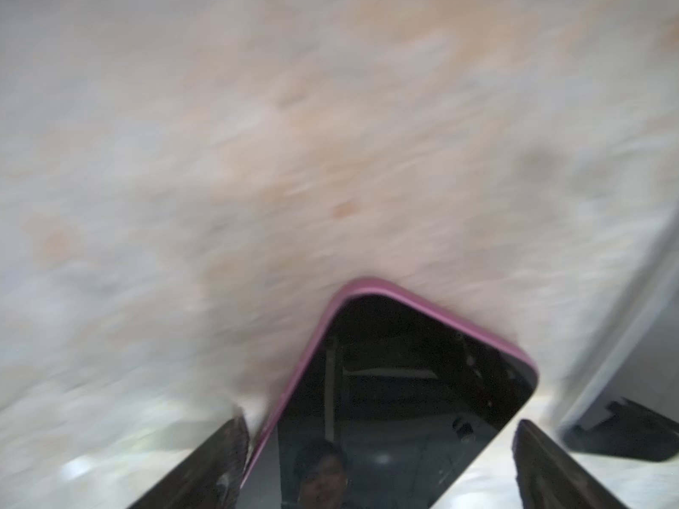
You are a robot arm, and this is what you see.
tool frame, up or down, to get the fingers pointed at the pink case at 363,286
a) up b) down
a)
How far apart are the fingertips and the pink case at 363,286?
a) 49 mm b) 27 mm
a)
